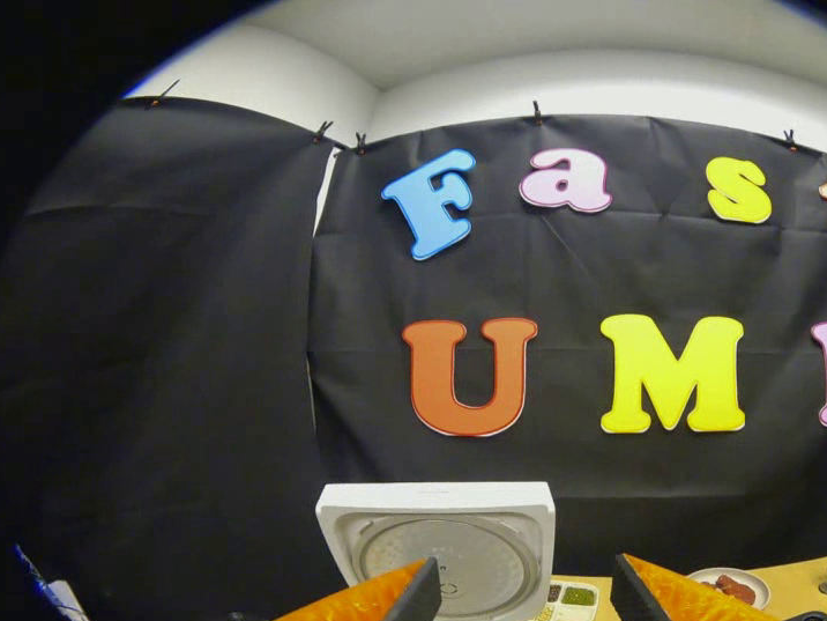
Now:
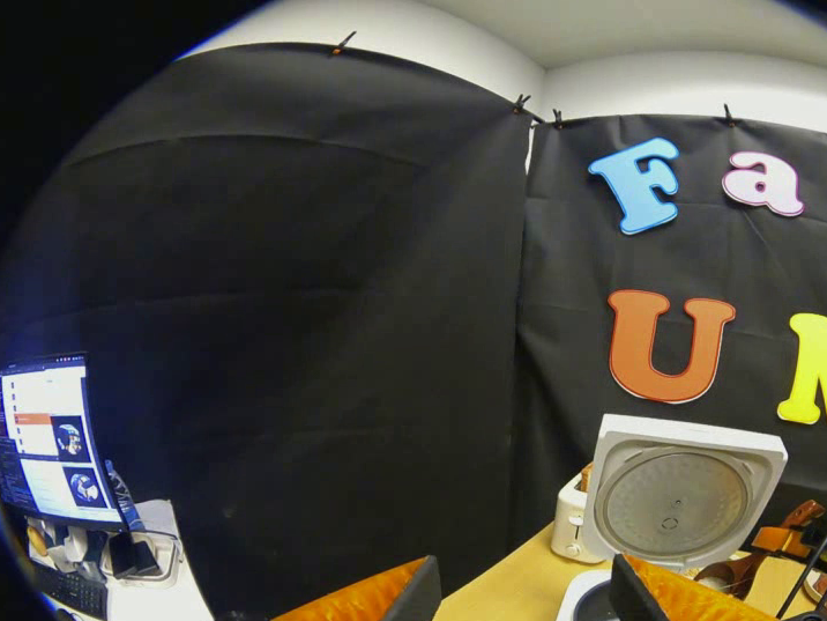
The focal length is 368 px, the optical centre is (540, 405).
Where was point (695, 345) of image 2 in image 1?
[499, 369]
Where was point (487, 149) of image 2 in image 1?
[278, 188]
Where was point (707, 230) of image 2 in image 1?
[503, 243]
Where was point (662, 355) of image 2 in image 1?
[465, 386]
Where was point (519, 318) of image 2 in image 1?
[313, 367]
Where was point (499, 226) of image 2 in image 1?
[288, 269]
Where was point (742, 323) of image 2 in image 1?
[547, 337]
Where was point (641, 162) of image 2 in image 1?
[435, 178]
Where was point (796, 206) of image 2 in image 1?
[602, 200]
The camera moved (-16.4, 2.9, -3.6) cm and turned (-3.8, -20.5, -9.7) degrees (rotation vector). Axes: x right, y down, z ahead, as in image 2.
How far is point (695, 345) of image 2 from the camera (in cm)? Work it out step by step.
Match in image 1: (499, 369)
Lens distortion: too large to triangulate
Depth ~ 83.1 cm
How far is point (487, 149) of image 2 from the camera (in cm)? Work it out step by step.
Match in image 1: (278, 188)
Lens distortion: too large to triangulate
Depth ~ 77.4 cm
